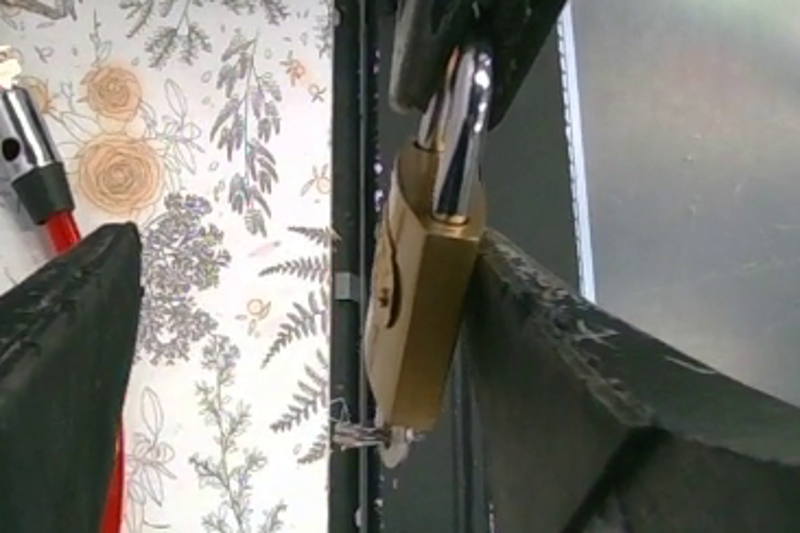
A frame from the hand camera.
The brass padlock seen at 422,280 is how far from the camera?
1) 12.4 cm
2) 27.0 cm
1)
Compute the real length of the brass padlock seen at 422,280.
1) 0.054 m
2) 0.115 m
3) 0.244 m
1)
